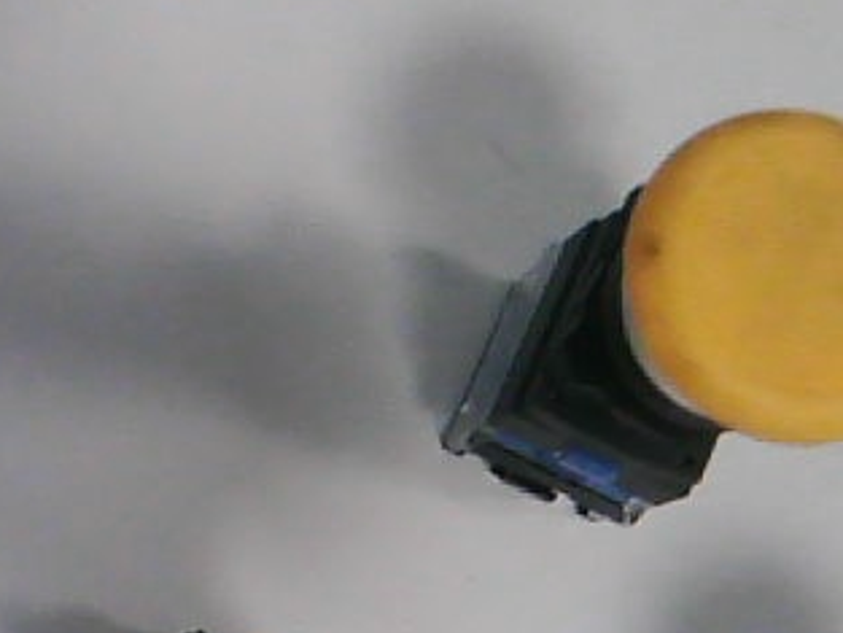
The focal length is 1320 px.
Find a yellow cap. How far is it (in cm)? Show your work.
Position in the image: (787, 246)
Edge pixels: (790, 111), (790, 440)
Span in the image = 440 − 111 = 329 px
Real span ≈ 3.8 cm
Distance from the camera = focal length × real span ÷ span in the image = 1320 × 3.8 ÷ 329 = 15.2 cm
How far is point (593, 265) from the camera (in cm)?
18.5
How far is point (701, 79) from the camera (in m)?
0.237
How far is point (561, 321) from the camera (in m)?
0.185
